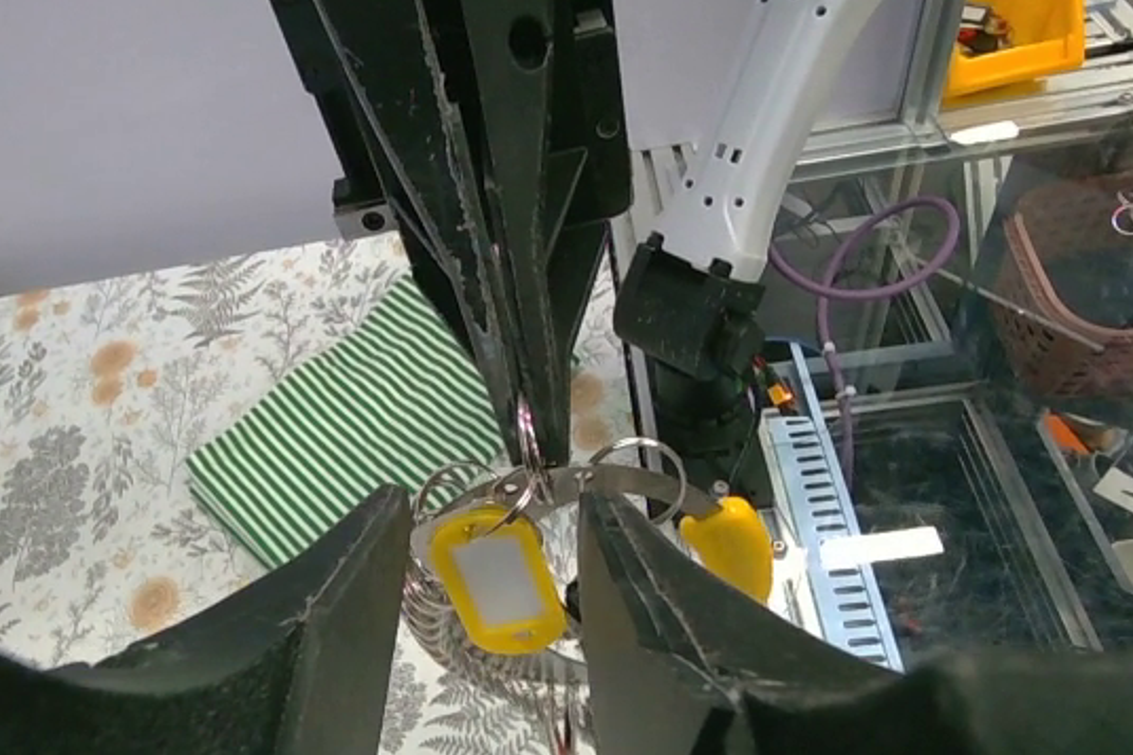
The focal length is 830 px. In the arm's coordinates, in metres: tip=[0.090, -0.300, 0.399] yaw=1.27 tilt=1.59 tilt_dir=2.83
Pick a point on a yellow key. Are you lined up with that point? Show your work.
Yellow key: pixel (495, 572)
Spot straight below the gripper: (514, 581)
Error right in the picture ≈ -0.004 m
Error up in the picture ≈ 0.003 m
Picture right, in the arm's axes = (cos(yaw), sin(yaw)) = (cos(1.27), sin(1.27)) = (0.296, 0.955)
Picture up, in the arm's axes = (-sin(yaw), cos(yaw)) = (-0.955, 0.296)
Move = error right × picture right + error up × picture up = -0.004 × (0.296, 0.955) + 0.003 × (-0.955, 0.296) = (-0.004, -0.003) m
Target = tip + move = (0.090, -0.300) + (-0.004, -0.003) = (0.086, -0.303) m
Distance to move = √((-0.004)² + (-0.003)²) = 0.005 m
Lined up (within 0.02 m)? 0.005 < 0.02, so yes
